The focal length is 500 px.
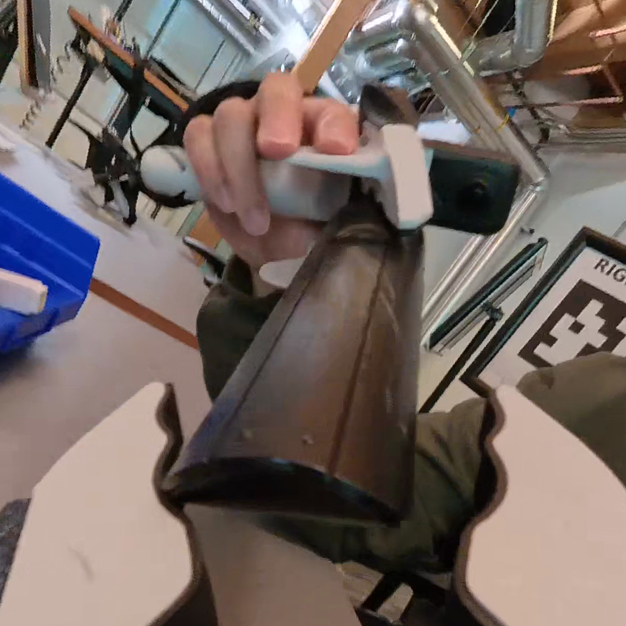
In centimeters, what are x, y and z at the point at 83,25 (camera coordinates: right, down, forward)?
(-102.5, -123.4, 267.8)

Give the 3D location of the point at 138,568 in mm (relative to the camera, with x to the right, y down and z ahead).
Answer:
(-26, 38, 68)

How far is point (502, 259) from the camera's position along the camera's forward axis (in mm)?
4132

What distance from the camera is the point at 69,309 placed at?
0.449 m

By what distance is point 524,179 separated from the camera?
412.5cm

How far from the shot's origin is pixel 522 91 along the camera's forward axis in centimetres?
411.1

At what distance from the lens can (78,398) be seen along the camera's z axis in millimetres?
408

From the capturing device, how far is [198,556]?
0.231 ft

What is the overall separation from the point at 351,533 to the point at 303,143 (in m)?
0.306

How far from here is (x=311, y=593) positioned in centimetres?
34.0

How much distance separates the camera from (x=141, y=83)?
9.079 ft

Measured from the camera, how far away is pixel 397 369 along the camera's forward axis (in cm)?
11.2

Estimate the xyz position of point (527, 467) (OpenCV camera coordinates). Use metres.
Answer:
(0.040, 0.029, 0.088)
